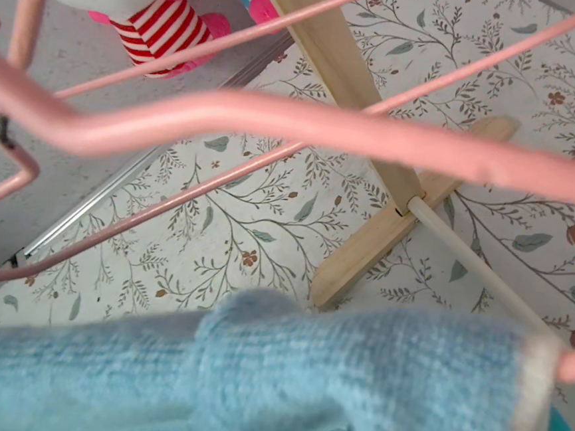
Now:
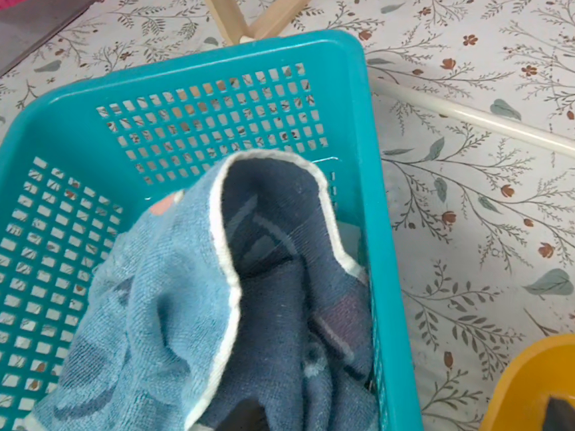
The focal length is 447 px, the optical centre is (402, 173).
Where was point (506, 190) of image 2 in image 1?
out of view
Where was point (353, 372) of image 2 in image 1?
out of view
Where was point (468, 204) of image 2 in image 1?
out of view
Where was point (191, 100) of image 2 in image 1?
hidden
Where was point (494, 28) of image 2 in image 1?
out of view
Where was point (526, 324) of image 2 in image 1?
out of view
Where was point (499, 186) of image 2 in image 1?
out of view
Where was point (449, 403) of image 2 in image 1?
out of view
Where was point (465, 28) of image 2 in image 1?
out of view
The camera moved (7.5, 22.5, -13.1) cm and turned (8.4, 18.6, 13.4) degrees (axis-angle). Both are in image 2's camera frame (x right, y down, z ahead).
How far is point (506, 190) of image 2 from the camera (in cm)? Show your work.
In image 1: out of view, so can't triangulate
Estimated depth: about 37.0 cm
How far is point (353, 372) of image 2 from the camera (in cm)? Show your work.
In image 1: out of view, so can't triangulate
Estimated depth: about 25.7 cm
